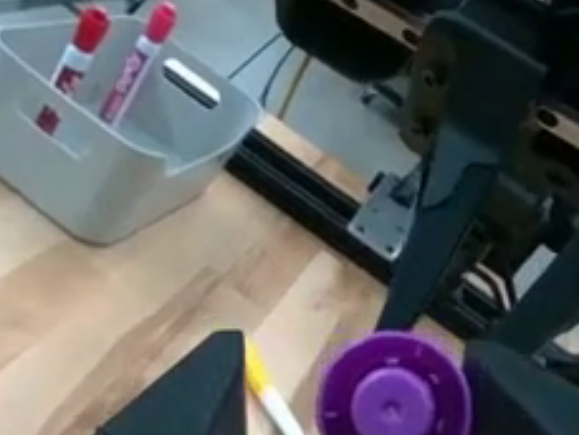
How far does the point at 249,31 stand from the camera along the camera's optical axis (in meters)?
3.841

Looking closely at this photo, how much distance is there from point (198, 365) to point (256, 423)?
39.5 centimetres

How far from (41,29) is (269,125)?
32.0 cm

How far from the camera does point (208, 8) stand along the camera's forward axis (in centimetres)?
382.5

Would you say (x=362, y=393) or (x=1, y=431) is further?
(x=1, y=431)

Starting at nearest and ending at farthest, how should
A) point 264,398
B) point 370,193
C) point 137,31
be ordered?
point 264,398 < point 137,31 < point 370,193

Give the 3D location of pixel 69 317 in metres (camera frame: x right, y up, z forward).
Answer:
(-0.125, -0.057, 0.464)

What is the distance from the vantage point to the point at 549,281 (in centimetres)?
17.9

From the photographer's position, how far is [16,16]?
281.5cm

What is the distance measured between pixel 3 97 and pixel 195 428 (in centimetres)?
47.5

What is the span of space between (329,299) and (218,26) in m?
3.204

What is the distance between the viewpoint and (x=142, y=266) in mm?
541

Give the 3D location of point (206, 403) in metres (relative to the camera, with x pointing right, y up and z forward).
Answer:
(-0.009, -0.019, 0.084)

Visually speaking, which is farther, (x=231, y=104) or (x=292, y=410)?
(x=231, y=104)

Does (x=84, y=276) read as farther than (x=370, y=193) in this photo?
No

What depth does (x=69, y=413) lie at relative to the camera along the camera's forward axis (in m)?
0.407

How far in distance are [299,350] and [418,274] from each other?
39.0 cm

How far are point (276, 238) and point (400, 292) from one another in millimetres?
494

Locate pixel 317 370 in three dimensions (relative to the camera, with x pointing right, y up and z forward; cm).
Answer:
(1.9, -10.4, 55.4)

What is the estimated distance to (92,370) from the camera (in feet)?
1.446

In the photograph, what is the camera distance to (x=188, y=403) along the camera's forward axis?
84 millimetres

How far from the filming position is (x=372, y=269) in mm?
708

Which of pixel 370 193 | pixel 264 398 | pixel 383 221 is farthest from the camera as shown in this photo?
pixel 370 193
